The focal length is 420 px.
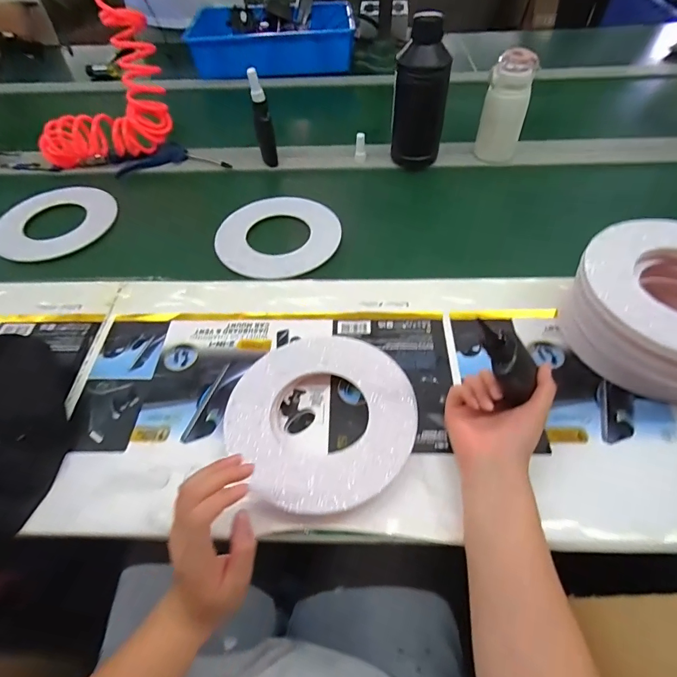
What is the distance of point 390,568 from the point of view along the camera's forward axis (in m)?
0.503

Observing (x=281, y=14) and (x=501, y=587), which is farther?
(x=281, y=14)

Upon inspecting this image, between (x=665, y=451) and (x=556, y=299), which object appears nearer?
(x=665, y=451)

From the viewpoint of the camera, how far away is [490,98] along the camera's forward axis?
2.327 feet

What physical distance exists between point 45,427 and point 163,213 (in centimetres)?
41.7

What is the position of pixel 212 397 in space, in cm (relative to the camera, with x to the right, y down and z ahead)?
(-14.7, 6.9, 48.7)

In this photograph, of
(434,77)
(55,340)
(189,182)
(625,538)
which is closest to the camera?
(625,538)

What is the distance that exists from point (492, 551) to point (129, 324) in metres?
0.500

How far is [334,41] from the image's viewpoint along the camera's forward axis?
1.004m

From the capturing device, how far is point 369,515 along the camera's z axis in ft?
1.330

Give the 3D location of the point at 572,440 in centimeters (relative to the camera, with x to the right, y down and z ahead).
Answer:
(24.5, 10.7, 43.6)

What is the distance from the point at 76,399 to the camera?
496mm

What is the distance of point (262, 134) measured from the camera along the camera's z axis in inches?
29.21

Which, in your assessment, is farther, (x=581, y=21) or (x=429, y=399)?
(x=581, y=21)

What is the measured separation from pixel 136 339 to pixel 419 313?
371 mm

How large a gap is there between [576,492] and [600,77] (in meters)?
1.393

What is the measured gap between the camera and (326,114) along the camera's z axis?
1554mm

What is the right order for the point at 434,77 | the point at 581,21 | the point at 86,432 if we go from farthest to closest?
the point at 581,21, the point at 434,77, the point at 86,432

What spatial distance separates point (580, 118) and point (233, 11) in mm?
1110

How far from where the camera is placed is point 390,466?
404 millimetres

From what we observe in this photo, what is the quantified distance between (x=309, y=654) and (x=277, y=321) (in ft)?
1.186

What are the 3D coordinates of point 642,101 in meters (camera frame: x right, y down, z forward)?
(0.872, -0.680, 1.200)

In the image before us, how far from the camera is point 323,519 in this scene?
1.296 ft
